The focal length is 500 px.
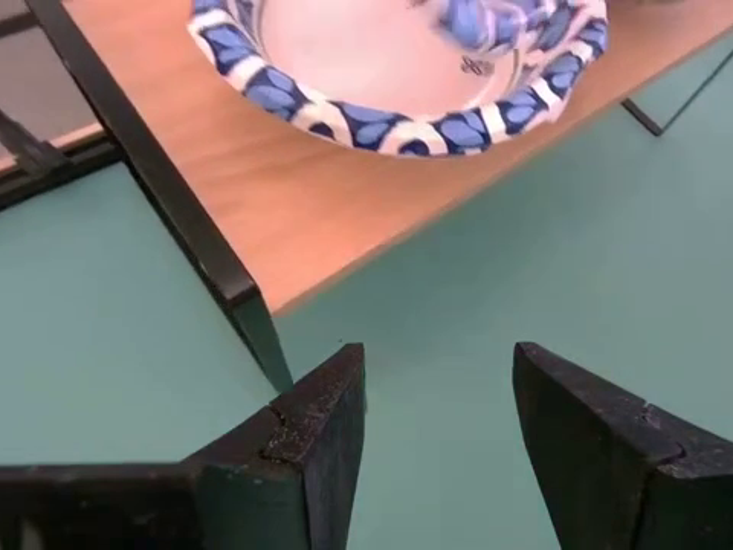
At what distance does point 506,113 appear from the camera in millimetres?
185

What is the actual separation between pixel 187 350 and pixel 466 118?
10.25 inches

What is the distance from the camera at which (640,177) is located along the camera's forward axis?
47.0 centimetres

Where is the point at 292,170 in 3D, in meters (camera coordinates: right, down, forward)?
(-0.035, -0.050, 0.237)

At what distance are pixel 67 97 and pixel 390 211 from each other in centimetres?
33.6

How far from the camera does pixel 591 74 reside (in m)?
0.279

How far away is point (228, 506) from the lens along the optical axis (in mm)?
40

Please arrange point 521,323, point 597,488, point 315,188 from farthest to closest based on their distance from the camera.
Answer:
point 521,323
point 315,188
point 597,488

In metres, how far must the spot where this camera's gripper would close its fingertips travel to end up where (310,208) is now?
0.140

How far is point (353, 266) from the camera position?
0.232m

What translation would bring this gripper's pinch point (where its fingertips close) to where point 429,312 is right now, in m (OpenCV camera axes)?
(0.034, 0.009, 0.276)

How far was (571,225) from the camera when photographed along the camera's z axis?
1.429 feet

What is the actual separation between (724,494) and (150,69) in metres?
0.264

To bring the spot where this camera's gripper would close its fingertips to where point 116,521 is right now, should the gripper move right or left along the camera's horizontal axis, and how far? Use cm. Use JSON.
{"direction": "left", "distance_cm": 3.5}

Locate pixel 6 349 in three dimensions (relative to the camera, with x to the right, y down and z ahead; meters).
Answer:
(-0.240, 0.050, 0.342)

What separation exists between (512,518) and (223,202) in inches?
10.73

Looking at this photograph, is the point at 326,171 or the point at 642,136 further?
the point at 642,136

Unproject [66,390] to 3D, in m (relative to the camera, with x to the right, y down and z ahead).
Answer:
(-0.196, 0.076, 0.333)

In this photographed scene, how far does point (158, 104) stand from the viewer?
0.230 meters

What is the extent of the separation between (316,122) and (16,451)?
291 millimetres

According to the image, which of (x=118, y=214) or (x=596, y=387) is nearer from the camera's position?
(x=596, y=387)

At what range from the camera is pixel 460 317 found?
1.262 ft

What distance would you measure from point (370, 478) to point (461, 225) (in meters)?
0.218

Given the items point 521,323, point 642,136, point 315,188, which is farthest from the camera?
point 642,136

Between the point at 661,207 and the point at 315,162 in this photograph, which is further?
the point at 661,207

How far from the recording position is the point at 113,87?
0.203 m

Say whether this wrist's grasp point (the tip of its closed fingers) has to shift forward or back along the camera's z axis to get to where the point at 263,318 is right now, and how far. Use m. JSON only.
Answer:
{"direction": "forward", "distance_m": 0.094}
